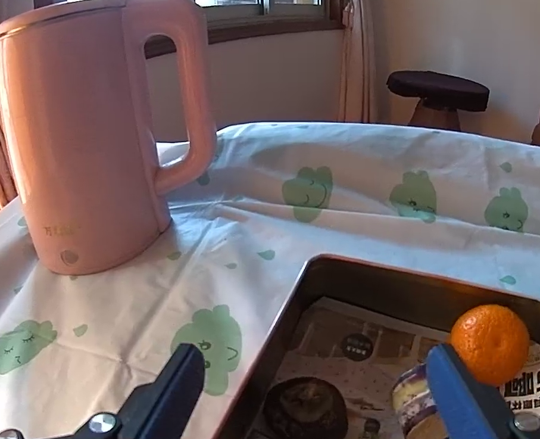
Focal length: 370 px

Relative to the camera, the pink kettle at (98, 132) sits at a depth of 25 cm.
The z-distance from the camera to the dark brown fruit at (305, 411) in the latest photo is 15 cm.
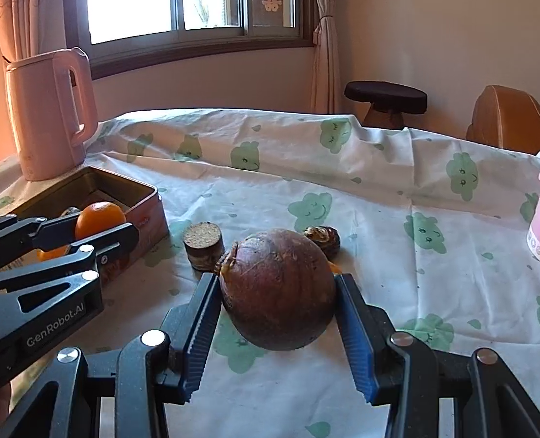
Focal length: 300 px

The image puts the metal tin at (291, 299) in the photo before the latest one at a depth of 18 cm.
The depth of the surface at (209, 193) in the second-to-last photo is 36 cm.
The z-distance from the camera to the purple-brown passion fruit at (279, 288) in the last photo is 10 cm.
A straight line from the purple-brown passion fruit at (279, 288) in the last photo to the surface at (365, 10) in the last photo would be 261 cm long.
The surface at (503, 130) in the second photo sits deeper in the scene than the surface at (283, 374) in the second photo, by 69 cm.
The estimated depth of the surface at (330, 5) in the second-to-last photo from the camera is 193 cm.
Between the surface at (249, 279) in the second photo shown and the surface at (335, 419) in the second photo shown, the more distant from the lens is the surface at (335, 419) in the second photo shown.
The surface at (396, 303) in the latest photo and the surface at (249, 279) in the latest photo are 16 cm apart.
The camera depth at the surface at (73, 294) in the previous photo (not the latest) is 26 cm.
